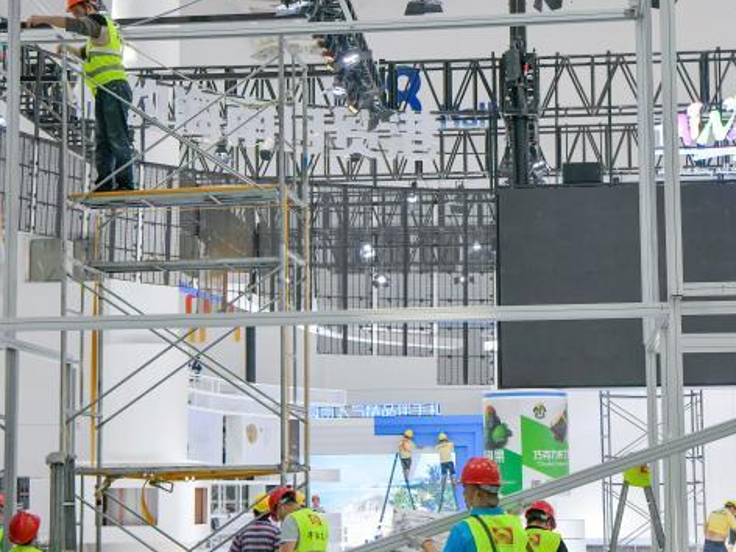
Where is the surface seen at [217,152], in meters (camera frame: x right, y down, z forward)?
(-3.02, -2.48, 28.66)

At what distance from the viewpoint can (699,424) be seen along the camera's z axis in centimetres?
3032

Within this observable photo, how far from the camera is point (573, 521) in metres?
28.9

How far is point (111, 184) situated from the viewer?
41.3 ft

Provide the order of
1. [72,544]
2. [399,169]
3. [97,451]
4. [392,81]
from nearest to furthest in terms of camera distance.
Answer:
1. [72,544]
2. [97,451]
3. [392,81]
4. [399,169]

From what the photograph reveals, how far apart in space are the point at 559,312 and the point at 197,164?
26551 millimetres

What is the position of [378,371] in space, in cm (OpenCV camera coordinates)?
(27, 251, 3700)

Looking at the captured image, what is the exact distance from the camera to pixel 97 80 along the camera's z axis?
12.3 meters

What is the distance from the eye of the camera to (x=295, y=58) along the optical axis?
531 inches

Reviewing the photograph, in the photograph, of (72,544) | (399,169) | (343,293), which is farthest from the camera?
(343,293)

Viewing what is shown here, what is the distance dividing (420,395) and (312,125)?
32.5 feet

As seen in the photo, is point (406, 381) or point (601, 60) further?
point (406, 381)

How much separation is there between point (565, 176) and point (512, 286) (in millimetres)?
2055

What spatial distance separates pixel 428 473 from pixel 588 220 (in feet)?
33.2

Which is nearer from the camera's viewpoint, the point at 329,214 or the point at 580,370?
the point at 580,370

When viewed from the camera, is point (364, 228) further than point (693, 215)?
Yes

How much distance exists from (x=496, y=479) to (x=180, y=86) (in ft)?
53.9

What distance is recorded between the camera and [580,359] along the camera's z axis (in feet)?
71.2

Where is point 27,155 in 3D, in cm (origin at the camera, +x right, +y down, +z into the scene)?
(-807, -286, 3389)

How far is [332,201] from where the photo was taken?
44135mm

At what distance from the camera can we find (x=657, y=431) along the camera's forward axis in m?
11.2

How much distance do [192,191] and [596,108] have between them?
1725 cm

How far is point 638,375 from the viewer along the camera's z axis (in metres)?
21.5
